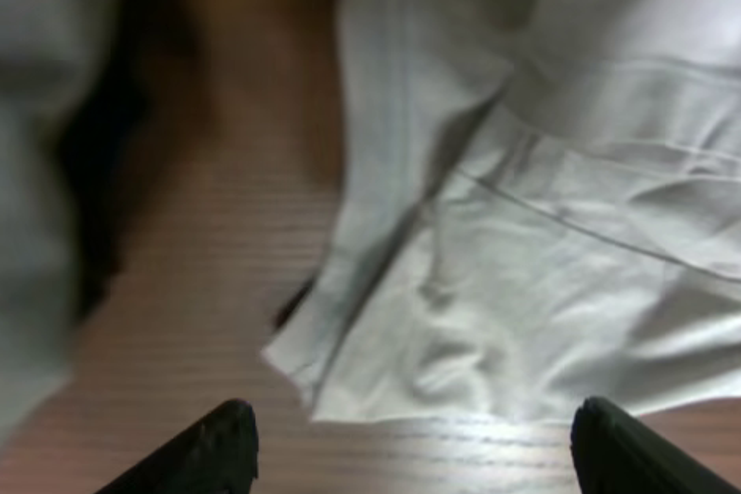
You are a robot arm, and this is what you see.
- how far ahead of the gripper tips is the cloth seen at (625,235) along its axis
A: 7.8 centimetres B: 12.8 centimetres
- A
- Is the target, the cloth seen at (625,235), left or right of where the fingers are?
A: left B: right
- B
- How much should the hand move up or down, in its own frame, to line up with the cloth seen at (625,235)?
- up 0.2 centimetres
